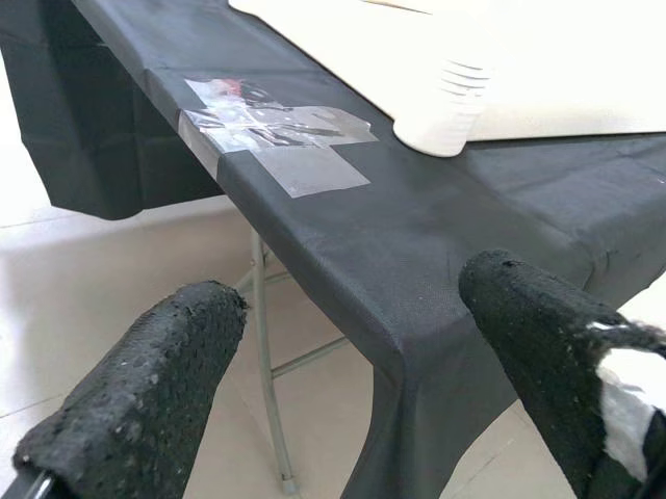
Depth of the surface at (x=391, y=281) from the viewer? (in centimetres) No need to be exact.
22 centimetres
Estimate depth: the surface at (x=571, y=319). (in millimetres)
68 millimetres
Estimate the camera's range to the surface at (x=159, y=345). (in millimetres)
68 millimetres
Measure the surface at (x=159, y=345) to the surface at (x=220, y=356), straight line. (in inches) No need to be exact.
1 inch
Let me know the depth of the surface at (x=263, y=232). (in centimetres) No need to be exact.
26 centimetres
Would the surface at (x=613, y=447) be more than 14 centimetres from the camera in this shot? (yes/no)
no
